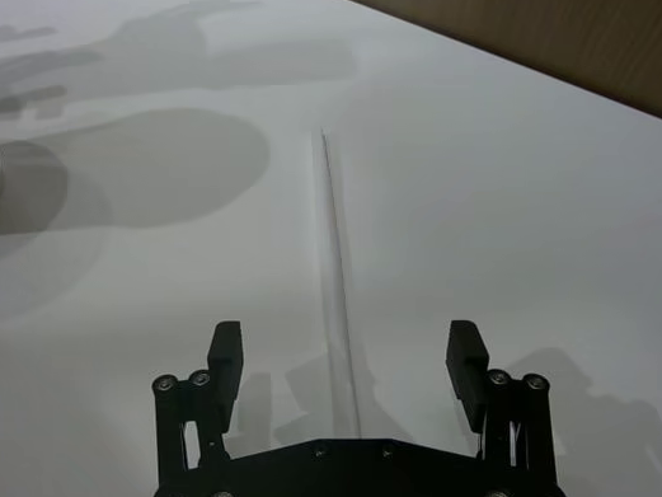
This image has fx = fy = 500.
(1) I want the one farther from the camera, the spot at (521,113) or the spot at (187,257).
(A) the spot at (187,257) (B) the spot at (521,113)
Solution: B
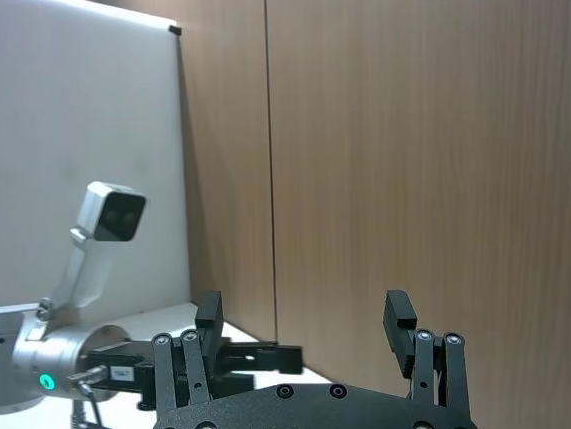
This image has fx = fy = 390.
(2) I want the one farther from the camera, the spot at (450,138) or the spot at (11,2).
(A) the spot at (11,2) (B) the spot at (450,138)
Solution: A
